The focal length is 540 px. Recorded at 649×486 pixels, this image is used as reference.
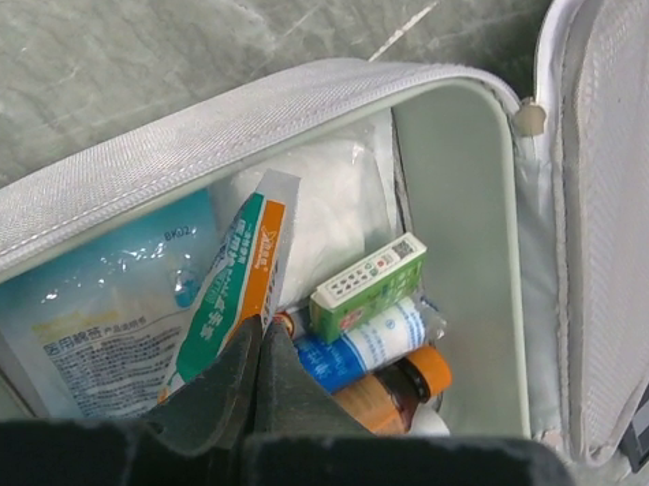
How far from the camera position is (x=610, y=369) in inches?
11.40

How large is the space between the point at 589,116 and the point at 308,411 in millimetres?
174

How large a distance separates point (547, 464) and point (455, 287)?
25.3 centimetres

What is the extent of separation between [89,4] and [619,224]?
0.24 metres

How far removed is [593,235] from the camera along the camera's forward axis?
0.750ft

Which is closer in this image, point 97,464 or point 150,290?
point 97,464

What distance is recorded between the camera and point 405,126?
258mm

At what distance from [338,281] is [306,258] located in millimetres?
18

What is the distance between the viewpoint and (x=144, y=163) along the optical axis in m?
0.16

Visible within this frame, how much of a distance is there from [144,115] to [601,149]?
18.1 cm

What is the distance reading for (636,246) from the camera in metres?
0.29

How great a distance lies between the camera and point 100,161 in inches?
7.03

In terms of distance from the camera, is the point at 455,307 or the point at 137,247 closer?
the point at 137,247

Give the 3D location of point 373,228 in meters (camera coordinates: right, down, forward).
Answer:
(0.023, -0.007, 0.257)

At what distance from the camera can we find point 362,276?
0.814 feet

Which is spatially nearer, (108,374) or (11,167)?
(11,167)

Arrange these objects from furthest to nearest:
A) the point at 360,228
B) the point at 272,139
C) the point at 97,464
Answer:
the point at 360,228
the point at 272,139
the point at 97,464

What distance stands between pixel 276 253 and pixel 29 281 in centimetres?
10.1

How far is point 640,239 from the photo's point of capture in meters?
0.30

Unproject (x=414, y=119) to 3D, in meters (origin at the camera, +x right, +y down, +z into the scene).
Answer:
(0.040, -0.056, 0.248)

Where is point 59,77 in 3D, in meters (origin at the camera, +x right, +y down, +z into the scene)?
(-0.099, -0.062, 0.196)

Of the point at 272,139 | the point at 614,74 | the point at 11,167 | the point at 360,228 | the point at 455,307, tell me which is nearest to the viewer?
the point at 272,139

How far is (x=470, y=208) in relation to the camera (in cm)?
24.4
